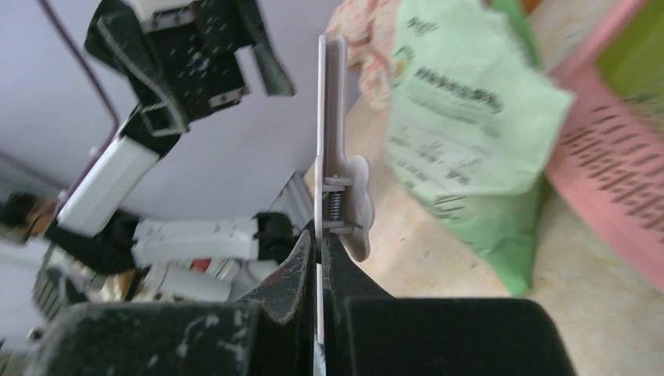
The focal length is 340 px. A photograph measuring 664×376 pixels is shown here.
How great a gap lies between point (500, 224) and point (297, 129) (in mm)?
612

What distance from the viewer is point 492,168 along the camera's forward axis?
31.9 cm

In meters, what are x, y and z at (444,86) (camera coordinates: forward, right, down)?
(0.327, 0.109, -0.100)

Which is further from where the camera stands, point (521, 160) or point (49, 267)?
point (49, 267)

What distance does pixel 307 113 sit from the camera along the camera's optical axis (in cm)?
85.3

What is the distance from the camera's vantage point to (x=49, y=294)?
742mm

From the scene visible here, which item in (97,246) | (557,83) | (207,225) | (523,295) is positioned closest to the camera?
(557,83)

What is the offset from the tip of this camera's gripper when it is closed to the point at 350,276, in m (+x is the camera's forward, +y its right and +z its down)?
(-0.057, 0.009, 0.003)

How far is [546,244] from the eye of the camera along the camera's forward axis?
36.8 cm

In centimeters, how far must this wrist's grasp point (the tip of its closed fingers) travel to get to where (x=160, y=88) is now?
20.2

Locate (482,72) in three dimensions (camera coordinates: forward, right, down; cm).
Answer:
(28.9, 12.9, -10.1)

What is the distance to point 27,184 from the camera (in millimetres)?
709

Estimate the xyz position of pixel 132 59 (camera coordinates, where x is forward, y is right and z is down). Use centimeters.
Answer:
(27.2, -16.2, -10.7)

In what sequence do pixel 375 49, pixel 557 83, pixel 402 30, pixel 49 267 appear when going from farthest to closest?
pixel 49 267 > pixel 375 49 > pixel 402 30 > pixel 557 83

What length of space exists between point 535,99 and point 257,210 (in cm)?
80.6

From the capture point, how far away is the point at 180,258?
22.07 inches

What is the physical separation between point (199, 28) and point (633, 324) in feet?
1.532

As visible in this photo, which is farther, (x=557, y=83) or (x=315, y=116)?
(x=315, y=116)

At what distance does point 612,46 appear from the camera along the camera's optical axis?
29.7cm

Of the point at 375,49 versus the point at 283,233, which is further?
the point at 375,49

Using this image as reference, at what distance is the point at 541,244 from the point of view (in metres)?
0.372

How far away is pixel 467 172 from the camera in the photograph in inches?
13.28

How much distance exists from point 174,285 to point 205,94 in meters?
0.668

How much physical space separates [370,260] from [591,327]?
1.029 feet

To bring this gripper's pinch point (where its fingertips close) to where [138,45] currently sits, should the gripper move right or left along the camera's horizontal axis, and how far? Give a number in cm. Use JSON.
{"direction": "left", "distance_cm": 15.6}

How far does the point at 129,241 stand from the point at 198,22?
1.214 feet

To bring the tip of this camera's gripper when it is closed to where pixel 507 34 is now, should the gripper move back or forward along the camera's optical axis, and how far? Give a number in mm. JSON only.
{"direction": "forward", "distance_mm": 112}
